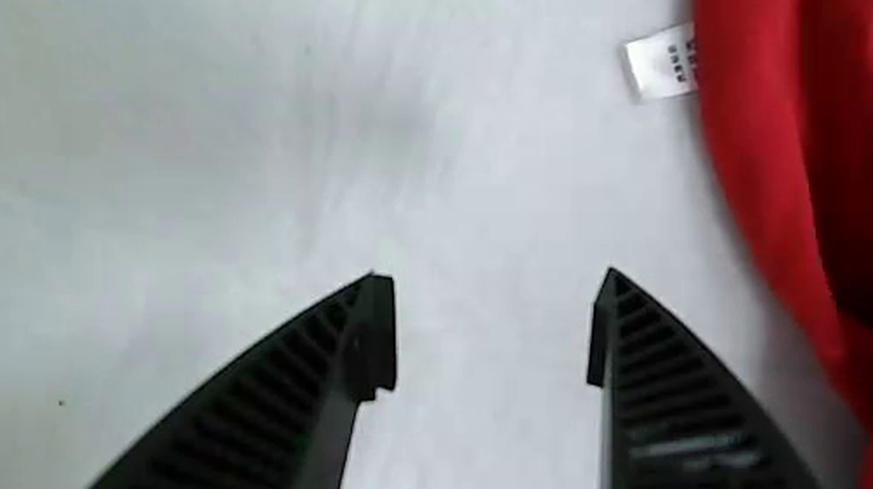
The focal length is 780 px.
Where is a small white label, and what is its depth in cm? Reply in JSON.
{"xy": [663, 63], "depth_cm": 18.5}
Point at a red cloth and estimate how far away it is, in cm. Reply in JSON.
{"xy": [851, 28], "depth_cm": 18.0}
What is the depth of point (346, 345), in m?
0.112
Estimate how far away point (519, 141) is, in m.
0.184
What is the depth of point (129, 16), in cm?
18.6
